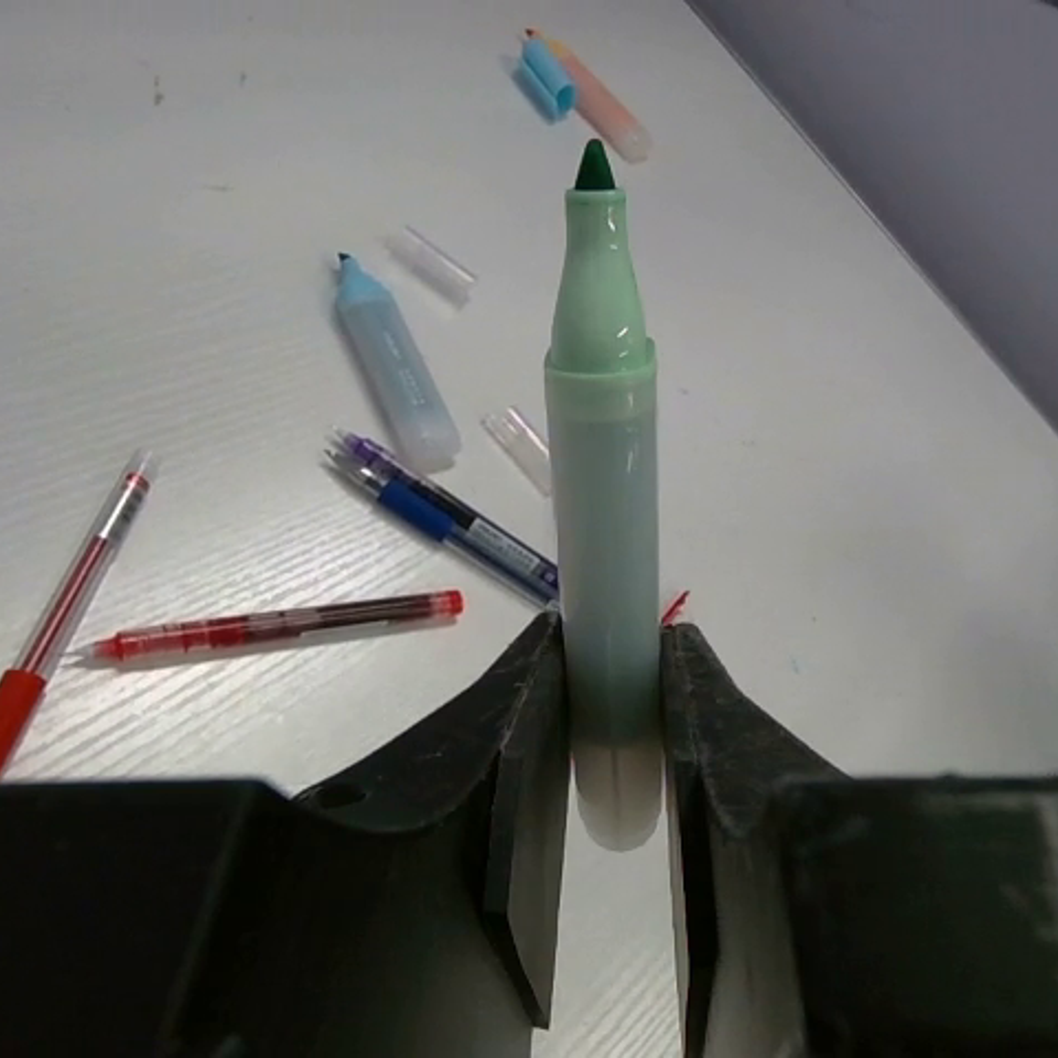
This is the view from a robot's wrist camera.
Which of the mint green highlighter @ x=598, y=369 and the pale blue highlighter @ x=404, y=386 is the camera farther from? The pale blue highlighter.
Before I do anything, I need to know how wide the pale blue highlighter @ x=404, y=386 is. No need to be exact. 1 inch.
How far is the red pen @ x=16, y=695 from me, looking through this camera? No need to be exact. 9 inches.
